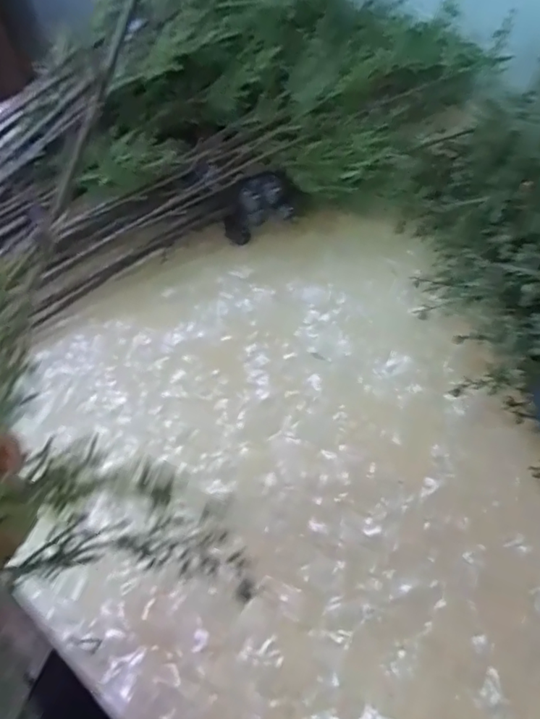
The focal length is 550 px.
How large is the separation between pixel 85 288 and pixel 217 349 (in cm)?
13.2

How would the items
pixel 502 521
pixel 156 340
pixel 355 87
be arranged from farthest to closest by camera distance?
1. pixel 355 87
2. pixel 156 340
3. pixel 502 521

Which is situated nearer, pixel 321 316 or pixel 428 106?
pixel 321 316

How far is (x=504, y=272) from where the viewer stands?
0.418 m

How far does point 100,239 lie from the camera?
0.488 meters

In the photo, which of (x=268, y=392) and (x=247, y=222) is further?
(x=247, y=222)

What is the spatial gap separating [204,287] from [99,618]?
0.896 feet

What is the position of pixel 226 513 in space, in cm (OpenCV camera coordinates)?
(-2.9, 10.5, 37.2)

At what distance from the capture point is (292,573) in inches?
13.80

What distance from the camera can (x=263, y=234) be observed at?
1.716ft

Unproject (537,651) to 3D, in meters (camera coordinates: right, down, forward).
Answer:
(0.158, 0.173, 0.323)

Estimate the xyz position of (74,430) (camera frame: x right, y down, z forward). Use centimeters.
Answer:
(-14.5, 5.2, 40.5)

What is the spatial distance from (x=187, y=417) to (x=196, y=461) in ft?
0.122

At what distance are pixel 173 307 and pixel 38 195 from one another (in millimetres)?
167

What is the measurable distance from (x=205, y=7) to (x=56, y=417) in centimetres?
43.2

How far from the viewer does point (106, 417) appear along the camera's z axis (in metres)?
0.416

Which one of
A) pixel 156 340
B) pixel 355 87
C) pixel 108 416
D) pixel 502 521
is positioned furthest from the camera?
pixel 355 87

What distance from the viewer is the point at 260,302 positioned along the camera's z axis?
48.1 cm

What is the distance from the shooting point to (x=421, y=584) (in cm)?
34.8

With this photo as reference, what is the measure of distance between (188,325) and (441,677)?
0.310m

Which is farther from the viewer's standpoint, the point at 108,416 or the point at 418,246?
the point at 418,246

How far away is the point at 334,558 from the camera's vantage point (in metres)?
0.356

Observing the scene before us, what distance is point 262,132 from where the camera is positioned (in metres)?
0.513
